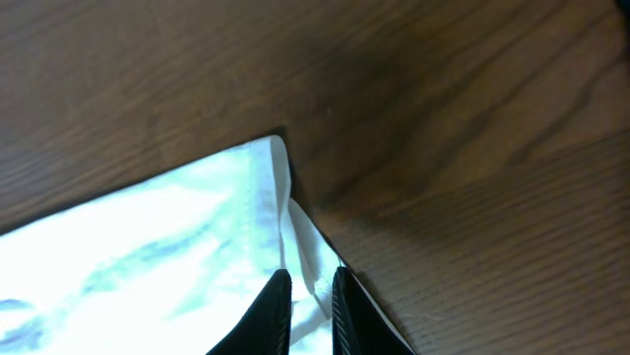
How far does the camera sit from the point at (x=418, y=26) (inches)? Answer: Maybe 6.6 inches.
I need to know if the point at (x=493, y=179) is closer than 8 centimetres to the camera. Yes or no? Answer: no
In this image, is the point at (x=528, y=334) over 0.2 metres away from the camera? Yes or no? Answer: no
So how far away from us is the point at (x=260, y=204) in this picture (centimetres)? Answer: Depth: 17.2 centimetres.
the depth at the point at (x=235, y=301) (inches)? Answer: I'd estimate 6.8 inches.
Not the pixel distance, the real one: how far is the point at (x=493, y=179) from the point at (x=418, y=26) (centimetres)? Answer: Approximately 8.8 centimetres.
